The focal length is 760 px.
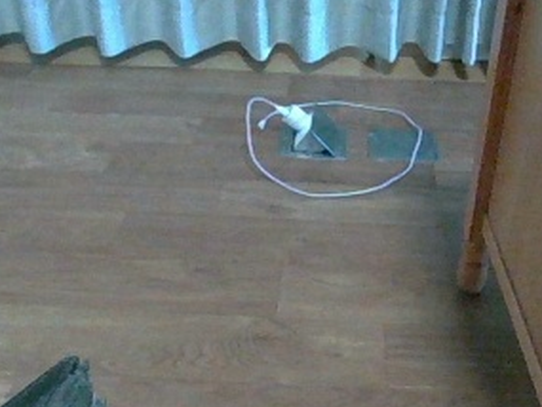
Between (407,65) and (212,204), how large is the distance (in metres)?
0.679

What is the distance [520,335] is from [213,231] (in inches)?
19.90

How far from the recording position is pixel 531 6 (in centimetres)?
69.9

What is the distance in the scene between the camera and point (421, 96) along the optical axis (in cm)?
152.1

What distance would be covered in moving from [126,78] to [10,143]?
12.76 inches

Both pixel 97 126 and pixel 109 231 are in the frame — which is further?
pixel 97 126

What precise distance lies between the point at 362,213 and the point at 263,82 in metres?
0.516

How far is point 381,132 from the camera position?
137.6 cm

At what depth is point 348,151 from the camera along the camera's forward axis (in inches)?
51.82

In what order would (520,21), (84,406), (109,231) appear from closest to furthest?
1. (84,406)
2. (520,21)
3. (109,231)

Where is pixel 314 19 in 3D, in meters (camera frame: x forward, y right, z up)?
(1.533, 0.090, 0.366)

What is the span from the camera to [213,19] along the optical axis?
1574 mm

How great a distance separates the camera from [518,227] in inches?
29.27

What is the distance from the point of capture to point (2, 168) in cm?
125.1

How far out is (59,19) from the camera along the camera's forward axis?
1.583 m

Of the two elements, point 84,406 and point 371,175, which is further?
point 371,175

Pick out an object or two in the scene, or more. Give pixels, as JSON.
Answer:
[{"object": "white cable", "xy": [320, 135]}]

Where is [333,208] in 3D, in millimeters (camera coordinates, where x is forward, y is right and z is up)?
(1157, 97, -8)
